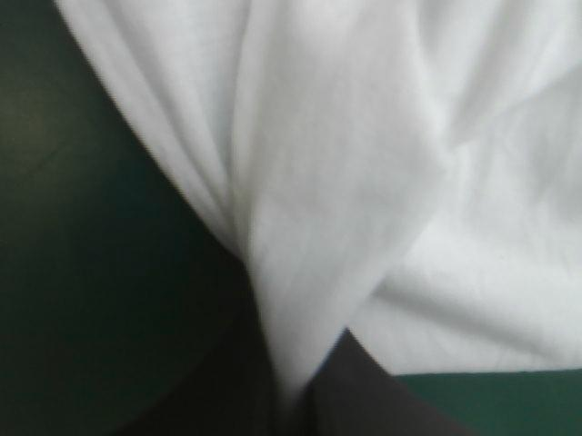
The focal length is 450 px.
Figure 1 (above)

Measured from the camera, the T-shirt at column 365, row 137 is 106 mm away.
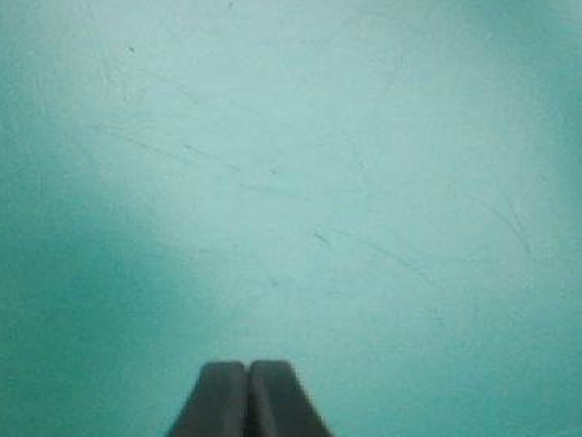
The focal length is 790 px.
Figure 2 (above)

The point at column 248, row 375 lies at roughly 110 mm from the camera.
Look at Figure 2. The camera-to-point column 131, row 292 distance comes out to 286 mm.
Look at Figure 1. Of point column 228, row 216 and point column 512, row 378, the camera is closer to point column 228, row 216.
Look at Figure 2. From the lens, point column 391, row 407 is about 306 mm away.
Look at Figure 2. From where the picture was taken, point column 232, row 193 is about 293 mm away.
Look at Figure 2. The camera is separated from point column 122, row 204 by 286 mm.
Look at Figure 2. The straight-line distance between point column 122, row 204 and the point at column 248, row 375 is 186 mm.
